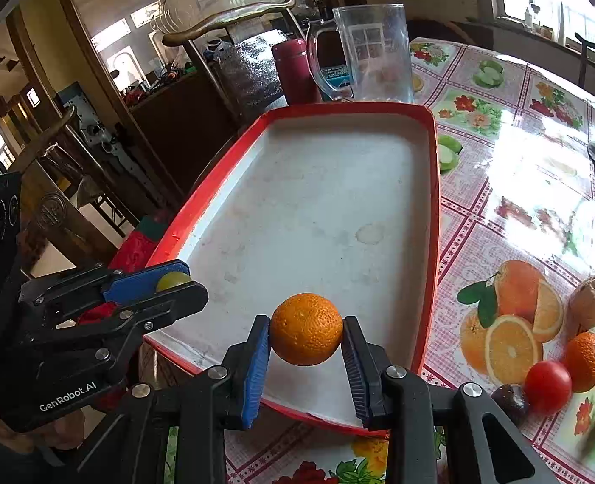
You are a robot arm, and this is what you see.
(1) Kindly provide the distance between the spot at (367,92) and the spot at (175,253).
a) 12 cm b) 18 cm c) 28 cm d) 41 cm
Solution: c)
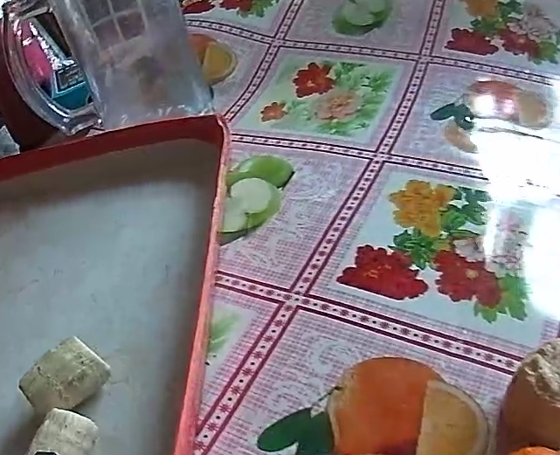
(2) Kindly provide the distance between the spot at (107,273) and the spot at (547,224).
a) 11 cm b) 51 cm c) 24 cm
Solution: c)
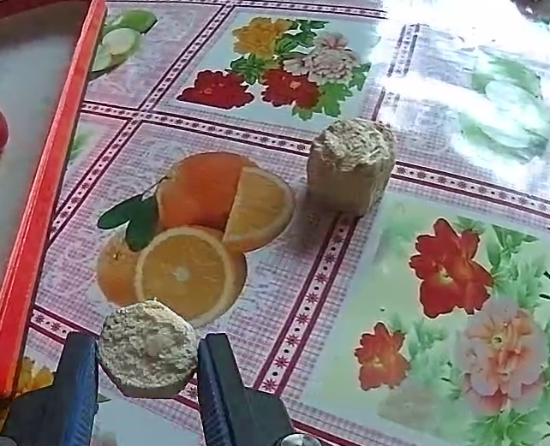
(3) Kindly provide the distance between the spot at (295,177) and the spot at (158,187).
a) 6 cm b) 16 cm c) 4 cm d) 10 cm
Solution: a)
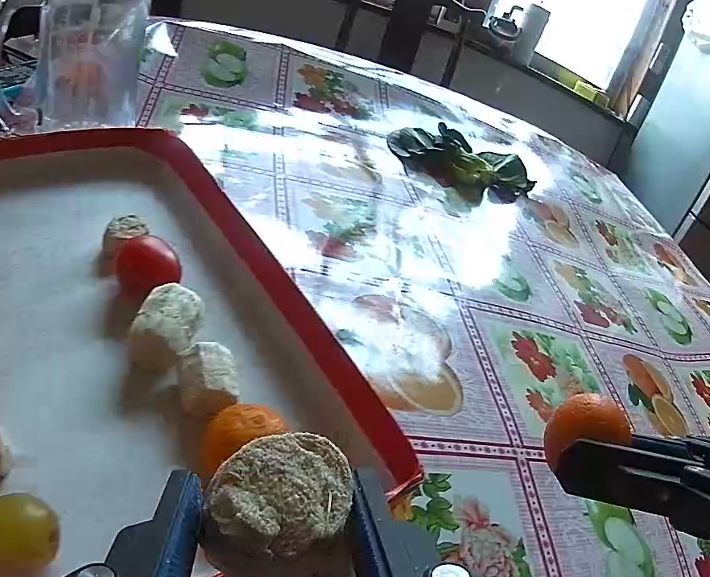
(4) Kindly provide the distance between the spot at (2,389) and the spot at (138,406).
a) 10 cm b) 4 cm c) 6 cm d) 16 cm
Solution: c)
